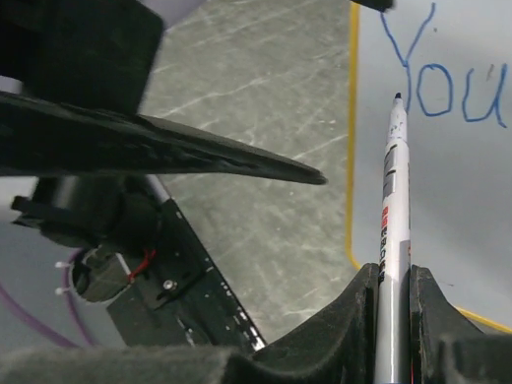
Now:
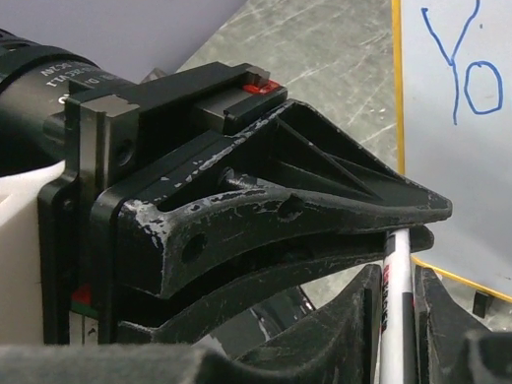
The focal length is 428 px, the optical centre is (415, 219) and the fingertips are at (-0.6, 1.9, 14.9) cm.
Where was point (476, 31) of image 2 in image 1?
[430, 34]
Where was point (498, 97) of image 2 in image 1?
[449, 100]
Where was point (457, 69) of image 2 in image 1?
[410, 71]
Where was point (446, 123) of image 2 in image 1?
[397, 125]
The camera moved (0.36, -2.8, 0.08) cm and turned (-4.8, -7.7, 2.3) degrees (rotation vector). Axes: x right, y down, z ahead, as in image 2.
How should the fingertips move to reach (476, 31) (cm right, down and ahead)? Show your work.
Match in image 1: (430, 34)
Lens distortion: small
Corrected for the turn = (430, 34) rotated by (4.8, 7.7, -2.3) degrees = (481, -15)
Parallax in y = -15 − 31 = -46 px
Pixels from centre = -15 − 219 = -234 px
Depth = (focal length × move down − pixels from centre × move ahead) ÷ parallax = (428 × (-2.8) − (-234) × 0.08) ÷ (-46) = (-1198.4 − (-18.72)) ÷ (-46) = -1179.68 ÷ (-46) = 25.6 cm
Right of the camera = (x − centre x) × depth ÷ focal length = (476 − 415) × 25.6 ÷ 428 = 3.6 cm
Down from the camera = (y − centre y) × depth ÷ focal length = (31 − 219) × 25.6 ÷ 428 = -11.2 cm
Offset = (right, down, depth) − fingertips = (3.6, -11.2, 25.6) − (-0.6, 1.9, 14.9) = (4.2, -13.1, 10.7) cm
Would closing now pinch that exact spot? no
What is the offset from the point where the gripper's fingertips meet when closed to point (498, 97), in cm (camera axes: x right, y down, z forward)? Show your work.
Match in image 1: (449, 100)
Lens distortion: small
Corrected for the turn = (449, 100) rotated by (4.8, 7.7, -2.3) degrees = (504, 55)
Parallax in y = 55 − 97 = -42 px
Pixels from centre = 55 − 219 = -164 px
Depth = (focal length × move down − pixels from centre × move ahead) ÷ parallax = (428 × (-2.8) − (-164) × 0.08) ÷ (-42) = (-1198.4 − (-13.12)) ÷ (-42) = -1185.28 ÷ (-42) = 28.2 cm
Right of the camera = (x − centre x) × depth ÷ focal length = (498 − 415) × 28.2 ÷ 428 = 5.5 cm
Down from the camera = (y − centre y) × depth ÷ focal length = (97 − 219) × 28.2 ÷ 428 = -8.0 cm
Offset = (right, down, depth) − fingertips = (5.5, -8.0, 28.2) − (-0.6, 1.9, 14.9) = (6.1, -9.9, 13.3) cm
Would closing now pinch that exact spot? no
